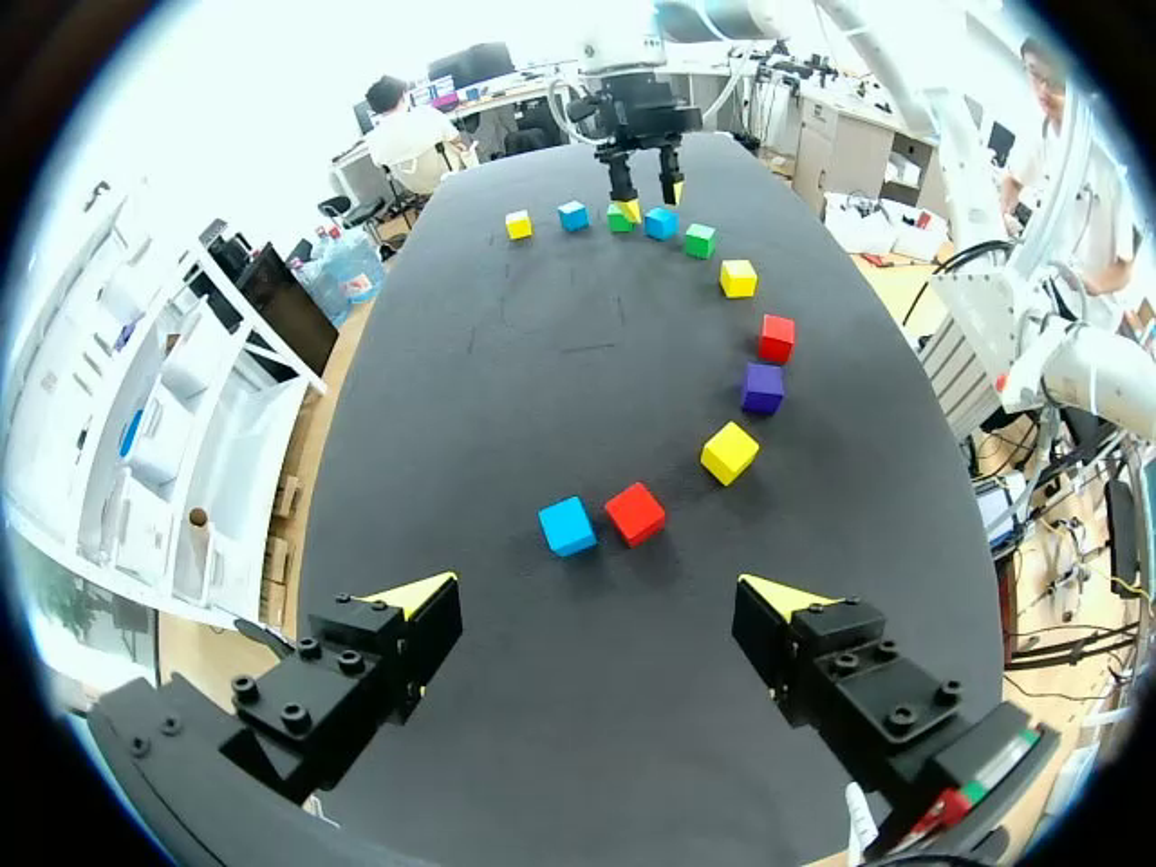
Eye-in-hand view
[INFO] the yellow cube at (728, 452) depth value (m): 0.261
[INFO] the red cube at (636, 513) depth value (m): 0.251
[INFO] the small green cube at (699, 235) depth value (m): 0.387
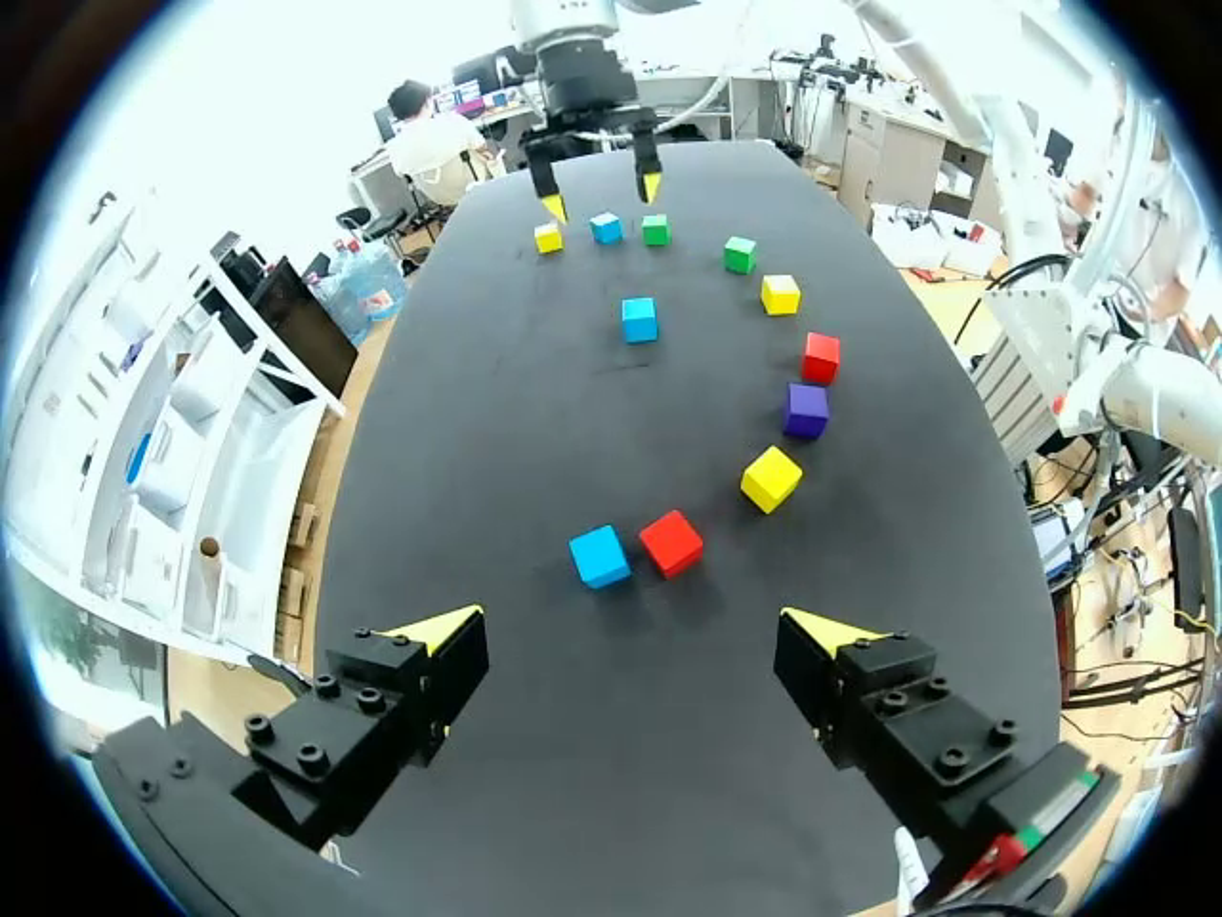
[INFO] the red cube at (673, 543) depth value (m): 0.251
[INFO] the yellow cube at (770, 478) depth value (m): 0.261
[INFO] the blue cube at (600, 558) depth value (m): 0.253
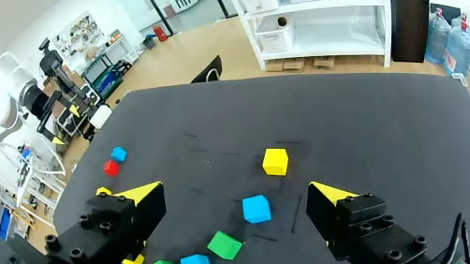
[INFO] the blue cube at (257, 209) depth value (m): 0.239
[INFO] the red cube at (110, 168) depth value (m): 0.430
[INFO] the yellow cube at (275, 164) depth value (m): 0.275
